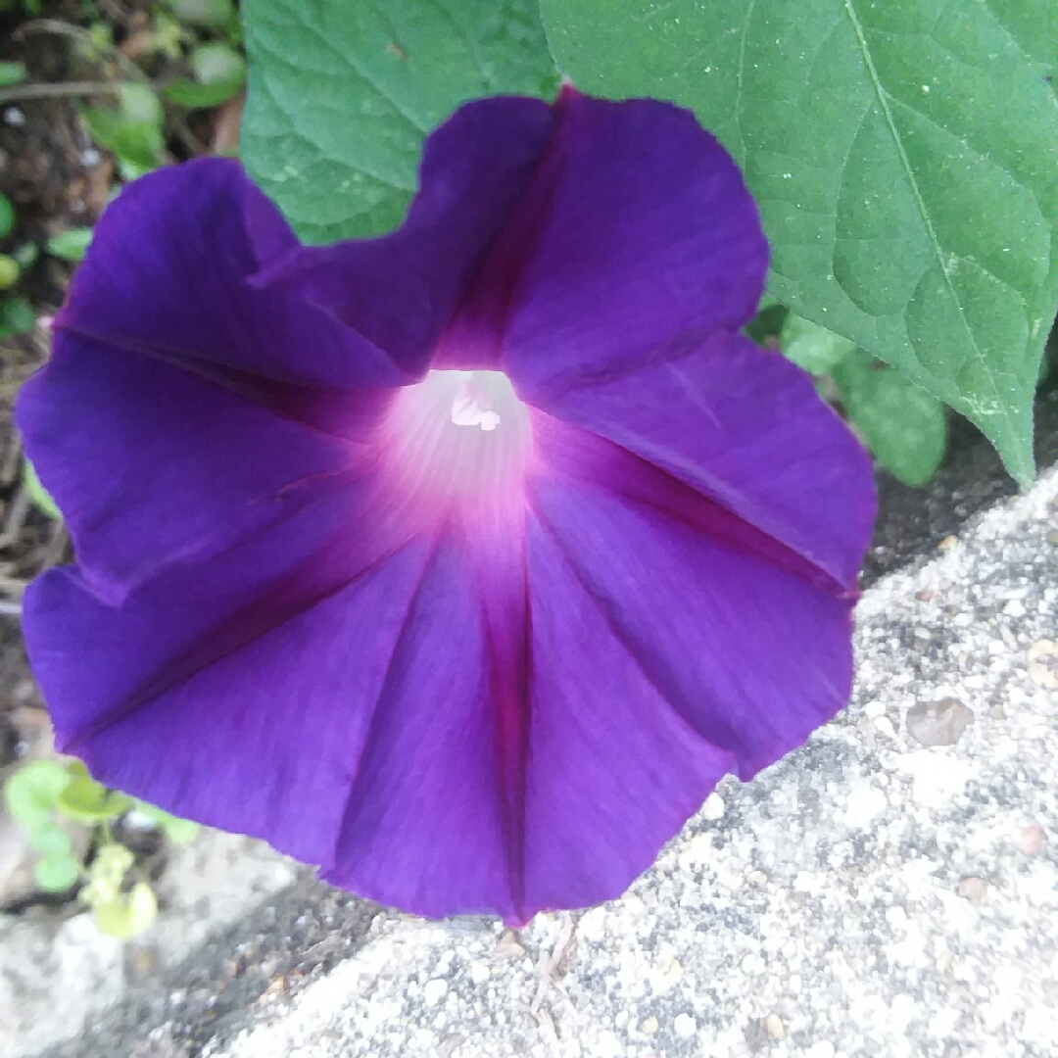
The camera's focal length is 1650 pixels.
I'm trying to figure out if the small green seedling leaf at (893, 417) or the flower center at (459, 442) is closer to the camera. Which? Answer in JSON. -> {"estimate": "flower center"}
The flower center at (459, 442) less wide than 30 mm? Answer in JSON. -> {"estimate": true}
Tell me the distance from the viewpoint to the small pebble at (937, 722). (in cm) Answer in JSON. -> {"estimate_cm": 19.6}
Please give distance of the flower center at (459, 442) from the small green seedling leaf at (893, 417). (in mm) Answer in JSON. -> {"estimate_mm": 62}
